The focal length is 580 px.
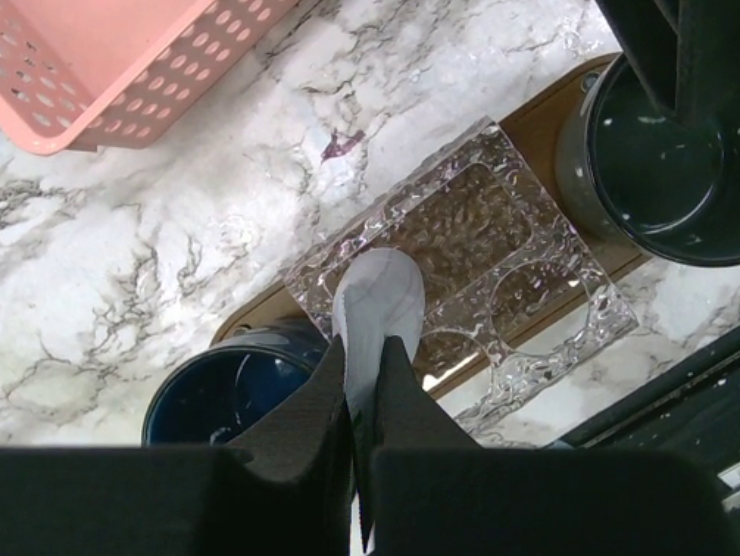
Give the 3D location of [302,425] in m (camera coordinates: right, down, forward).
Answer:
(-0.010, 0.023, 0.089)

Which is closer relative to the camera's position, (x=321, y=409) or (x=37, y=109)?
(x=321, y=409)

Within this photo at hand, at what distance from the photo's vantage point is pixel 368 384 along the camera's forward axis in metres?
0.114

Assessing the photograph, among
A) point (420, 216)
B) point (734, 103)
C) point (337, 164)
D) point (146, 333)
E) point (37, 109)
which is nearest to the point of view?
point (420, 216)

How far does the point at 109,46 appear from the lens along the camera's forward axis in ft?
1.082

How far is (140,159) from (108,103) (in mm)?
91

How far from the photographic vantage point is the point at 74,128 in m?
0.254

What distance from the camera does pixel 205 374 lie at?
0.255 metres

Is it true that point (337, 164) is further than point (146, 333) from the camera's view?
No

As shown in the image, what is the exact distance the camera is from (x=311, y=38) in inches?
12.56

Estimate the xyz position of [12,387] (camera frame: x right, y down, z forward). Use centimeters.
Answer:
(-22.2, 6.8, 36.6)

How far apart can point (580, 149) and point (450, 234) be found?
0.057 metres

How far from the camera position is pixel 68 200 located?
34.7 cm

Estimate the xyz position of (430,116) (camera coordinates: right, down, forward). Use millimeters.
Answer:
(33, -89, 316)

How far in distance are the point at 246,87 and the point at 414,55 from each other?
3.76 inches

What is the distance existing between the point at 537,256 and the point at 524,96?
133mm

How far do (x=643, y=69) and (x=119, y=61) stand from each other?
298 millimetres

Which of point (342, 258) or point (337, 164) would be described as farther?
point (337, 164)

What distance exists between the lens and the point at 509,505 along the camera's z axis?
0.031m

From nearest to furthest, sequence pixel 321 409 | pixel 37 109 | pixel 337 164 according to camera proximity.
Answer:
pixel 321 409, pixel 37 109, pixel 337 164

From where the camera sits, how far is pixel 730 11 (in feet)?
0.314

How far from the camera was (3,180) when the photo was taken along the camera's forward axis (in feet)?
1.150

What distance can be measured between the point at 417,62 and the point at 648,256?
6.29 inches
